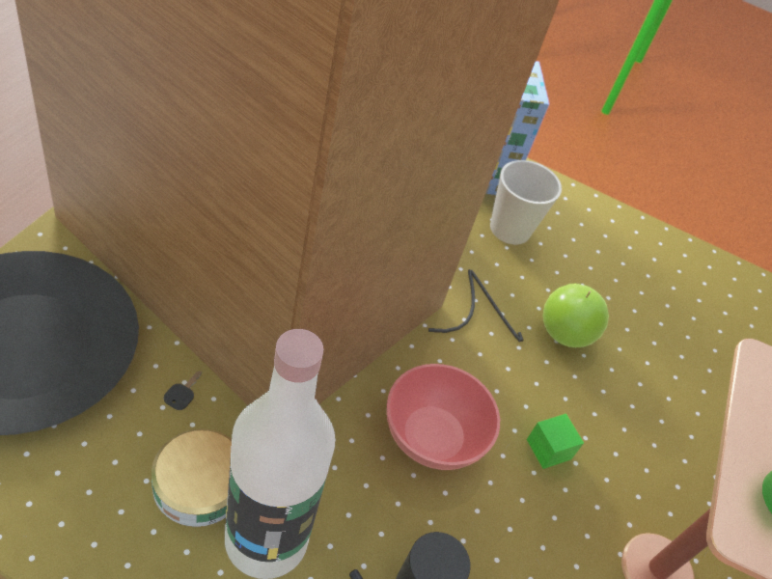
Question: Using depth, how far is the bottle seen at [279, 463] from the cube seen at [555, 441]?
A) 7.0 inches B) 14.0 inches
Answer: B

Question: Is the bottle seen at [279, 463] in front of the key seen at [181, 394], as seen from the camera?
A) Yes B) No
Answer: A

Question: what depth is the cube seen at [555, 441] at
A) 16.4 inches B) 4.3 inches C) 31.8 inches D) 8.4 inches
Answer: C

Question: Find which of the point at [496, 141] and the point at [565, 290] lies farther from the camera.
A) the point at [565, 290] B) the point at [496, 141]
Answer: A

